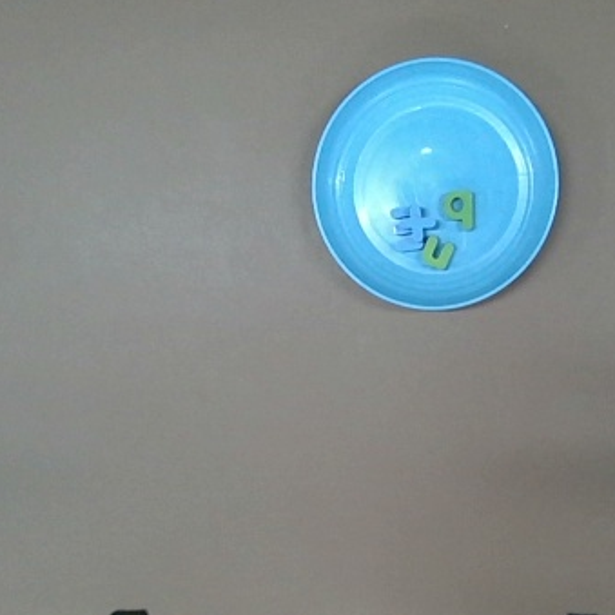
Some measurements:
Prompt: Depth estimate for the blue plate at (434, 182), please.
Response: Looks like 23.0 inches.

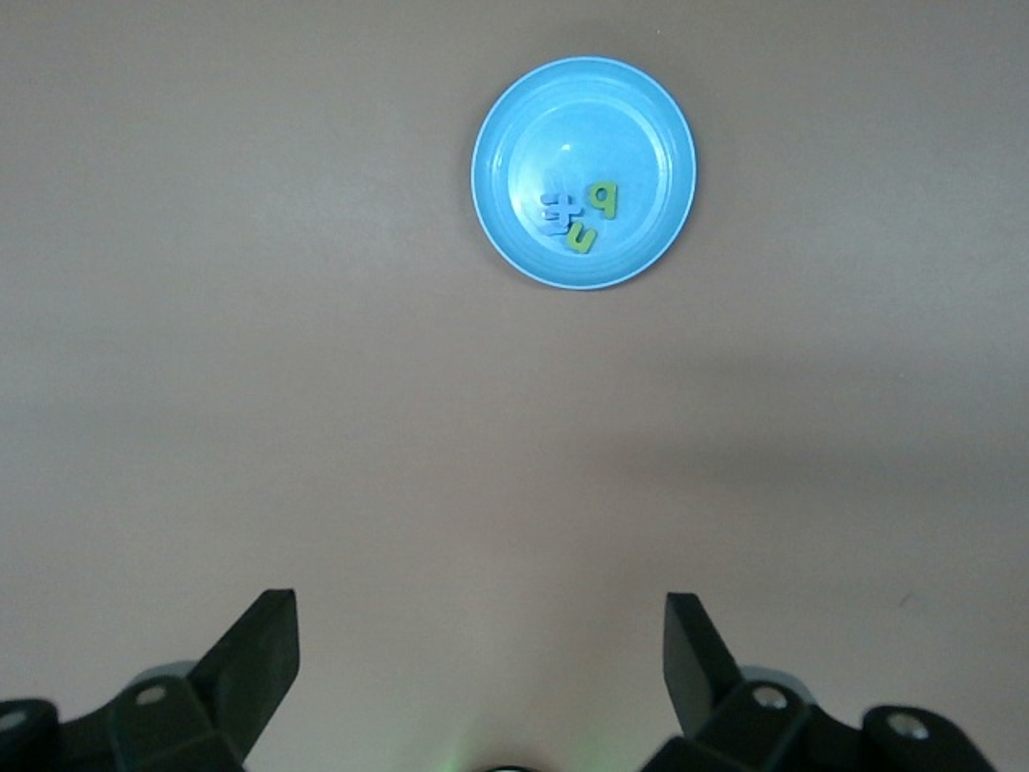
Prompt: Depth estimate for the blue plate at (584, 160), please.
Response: Looks like 22.4 inches.

